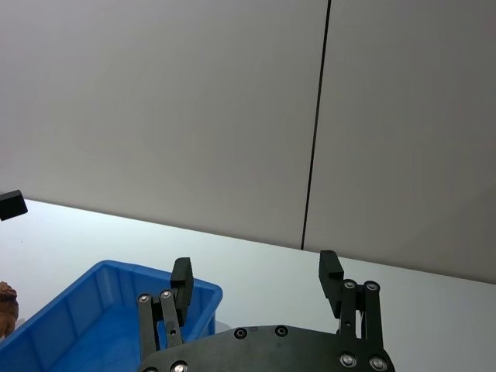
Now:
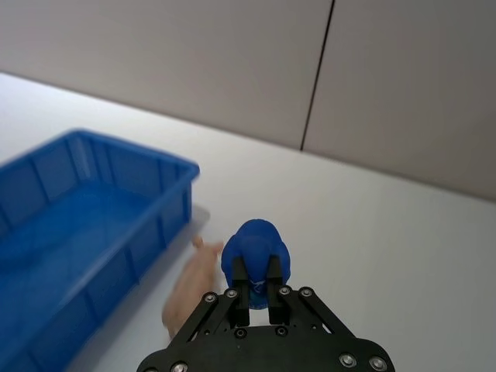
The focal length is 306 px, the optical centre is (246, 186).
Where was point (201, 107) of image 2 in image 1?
[205, 216]
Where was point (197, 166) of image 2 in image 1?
[220, 288]
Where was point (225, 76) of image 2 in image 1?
[226, 189]
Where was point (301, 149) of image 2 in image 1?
[302, 249]
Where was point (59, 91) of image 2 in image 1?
[69, 210]
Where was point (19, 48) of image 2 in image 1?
[34, 175]
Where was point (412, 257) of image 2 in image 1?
[426, 352]
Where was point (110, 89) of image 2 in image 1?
[118, 205]
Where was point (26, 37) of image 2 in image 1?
[42, 166]
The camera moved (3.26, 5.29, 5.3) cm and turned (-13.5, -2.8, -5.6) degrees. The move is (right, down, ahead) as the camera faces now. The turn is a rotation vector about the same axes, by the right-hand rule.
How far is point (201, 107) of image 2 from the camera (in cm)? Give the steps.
Match in image 1: (205, 216)
Lens distortion: small
Corrected for the turn = (205, 216) rotated by (13.5, 2.8, 5.6) degrees = (221, 140)
Shift in y = 140 - 107 = 33 px
Pixels from centre = 140 - 186 = -46 px
Depth = (focal length * move down - pixels from centre * move ahead) / shift = (306 * 5.29 - (-46) * 5.3) / 33 = (1618.74 - (-243.8)) / 33 = 1862.54 / 33 = 56.4 cm
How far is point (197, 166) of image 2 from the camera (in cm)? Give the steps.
Match in image 1: (220, 288)
Lens distortion: small
Corrected for the turn = (220, 288) rotated by (13.5, 2.8, 5.6) degrees = (230, 210)
Shift in y = 210 - 166 = 44 px
Pixels from centre = 210 - 186 = 24 px
Depth = (focal length * move down - pixels from centre * move ahead) / shift = (306 * 5.29 - 24 * 5.3) / 44 = (1618.74 - 127.2) / 44 = 1491.54 / 44 = 33.9 cm
